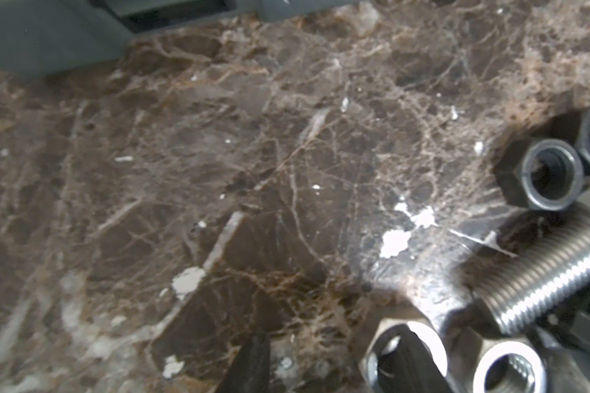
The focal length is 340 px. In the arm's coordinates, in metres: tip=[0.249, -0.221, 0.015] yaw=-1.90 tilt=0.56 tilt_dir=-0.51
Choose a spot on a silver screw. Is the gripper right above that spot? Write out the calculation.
Silver screw: at (566, 273)
Going straight down, the gripper lands at: (325, 340)
Error right in the picture ≈ 0.067 m
Error up in the picture ≈ 0.021 m
Picture right, in the arm's axes = (cos(yaw), sin(yaw)) = (cos(-1.90), sin(-1.90)) = (-0.323, -0.946)
Picture up, in the arm's axes = (-sin(yaw), cos(yaw)) = (0.946, -0.323)
Move = error right × picture right + error up × picture up = 0.067 × (-0.323, -0.946) + 0.021 × (0.946, -0.323) = (-0.002, -0.070) m
New position = tip + move = (0.249, -0.221) + (-0.002, -0.070) = (0.247, -0.291) m
Length of the move = √((-0.002)² + (-0.070)²) = 0.070 m
Lined up (within 0.02 m)? 0.070 ≥ 0.02, so no
